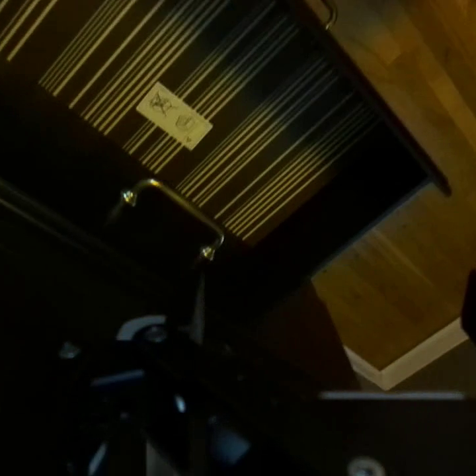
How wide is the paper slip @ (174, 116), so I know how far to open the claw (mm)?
50 millimetres

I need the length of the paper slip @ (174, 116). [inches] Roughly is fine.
4 inches

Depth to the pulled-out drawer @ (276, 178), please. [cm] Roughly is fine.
76 centimetres

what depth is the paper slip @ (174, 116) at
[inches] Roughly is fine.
27 inches

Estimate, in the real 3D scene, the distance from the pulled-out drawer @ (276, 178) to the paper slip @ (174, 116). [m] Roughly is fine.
0.19 metres

